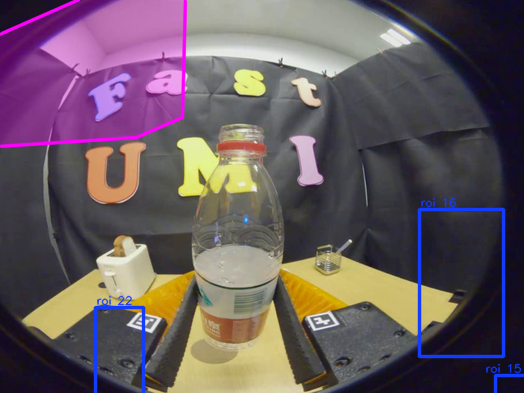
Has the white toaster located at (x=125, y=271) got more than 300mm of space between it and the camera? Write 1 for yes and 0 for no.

1

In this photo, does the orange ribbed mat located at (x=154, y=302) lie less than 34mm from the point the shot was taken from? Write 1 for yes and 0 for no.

0

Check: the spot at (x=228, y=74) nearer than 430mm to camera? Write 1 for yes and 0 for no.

0

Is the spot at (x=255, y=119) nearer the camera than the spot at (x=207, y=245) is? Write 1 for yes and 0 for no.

0

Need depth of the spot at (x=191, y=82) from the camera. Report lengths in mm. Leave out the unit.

745

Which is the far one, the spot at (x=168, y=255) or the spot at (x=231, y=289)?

spot at (x=168, y=255)

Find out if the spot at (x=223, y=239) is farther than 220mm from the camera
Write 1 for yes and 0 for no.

0

